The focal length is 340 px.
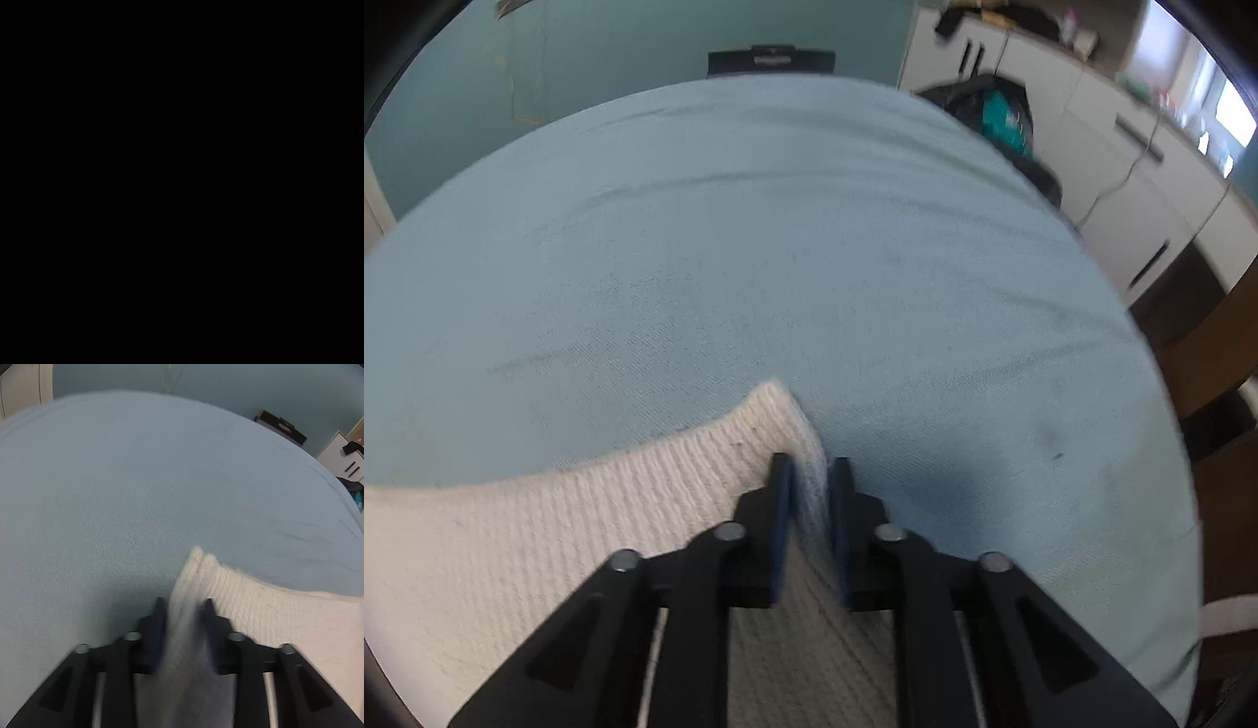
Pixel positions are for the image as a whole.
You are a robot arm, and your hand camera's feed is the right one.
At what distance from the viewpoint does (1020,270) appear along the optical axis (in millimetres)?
153

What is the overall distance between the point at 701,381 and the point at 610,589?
0.07m

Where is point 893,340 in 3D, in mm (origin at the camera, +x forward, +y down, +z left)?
(117, -13, -28)

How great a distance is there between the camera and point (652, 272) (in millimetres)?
121

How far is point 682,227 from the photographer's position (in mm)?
133

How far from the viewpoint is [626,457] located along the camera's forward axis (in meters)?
0.10

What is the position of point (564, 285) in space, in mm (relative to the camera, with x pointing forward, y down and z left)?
(112, -39, 103)

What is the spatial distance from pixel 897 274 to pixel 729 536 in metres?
0.11

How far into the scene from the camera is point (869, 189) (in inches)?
6.41

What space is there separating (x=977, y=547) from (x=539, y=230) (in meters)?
0.24

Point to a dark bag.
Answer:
(995, 112)

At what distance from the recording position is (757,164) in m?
0.16

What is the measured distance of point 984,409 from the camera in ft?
0.38

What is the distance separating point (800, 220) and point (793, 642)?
0.533ft

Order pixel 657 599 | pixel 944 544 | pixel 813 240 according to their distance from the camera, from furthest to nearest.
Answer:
pixel 813 240 → pixel 944 544 → pixel 657 599

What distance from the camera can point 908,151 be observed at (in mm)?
200

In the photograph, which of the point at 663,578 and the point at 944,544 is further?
the point at 944,544

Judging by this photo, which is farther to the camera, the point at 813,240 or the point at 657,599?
the point at 813,240
